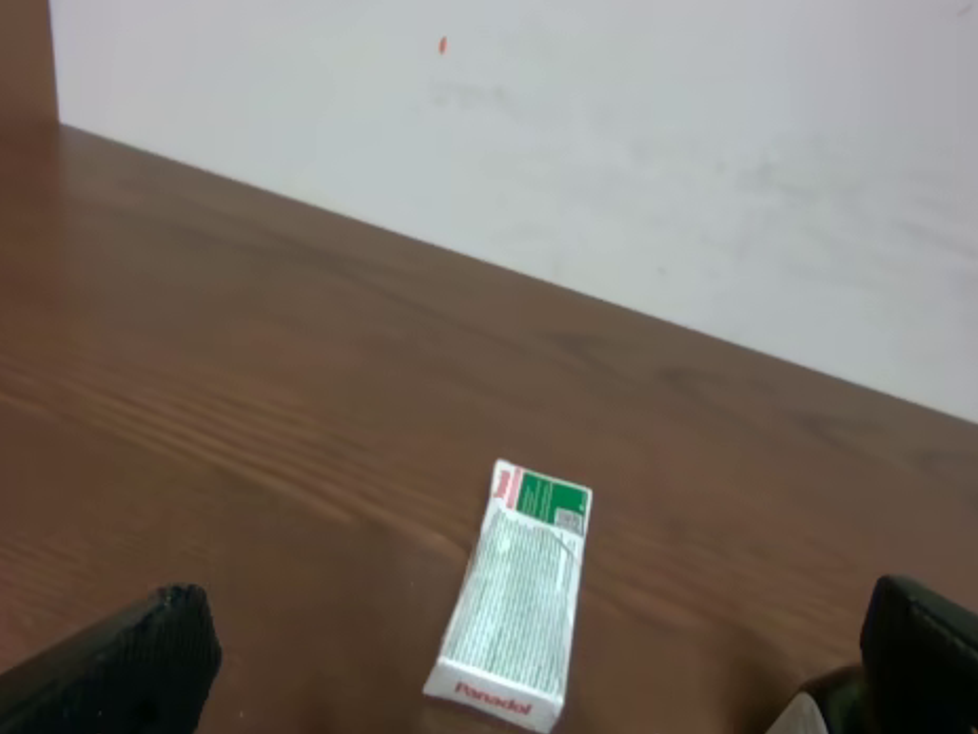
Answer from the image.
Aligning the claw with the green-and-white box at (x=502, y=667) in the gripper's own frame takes 1 cm left and 14 cm down.
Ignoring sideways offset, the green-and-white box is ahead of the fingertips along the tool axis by 11 cm.
